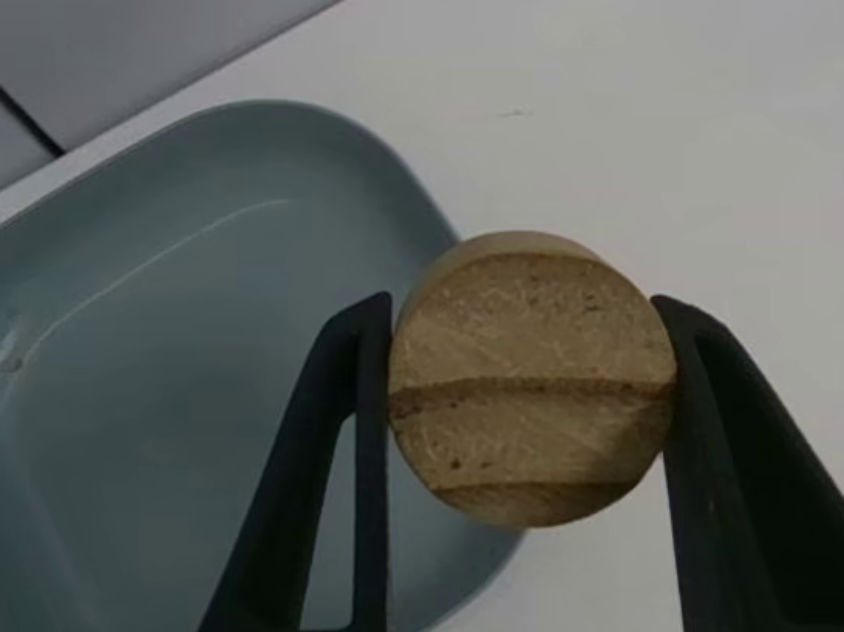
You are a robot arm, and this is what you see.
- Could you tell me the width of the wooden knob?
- Roughly 30mm.
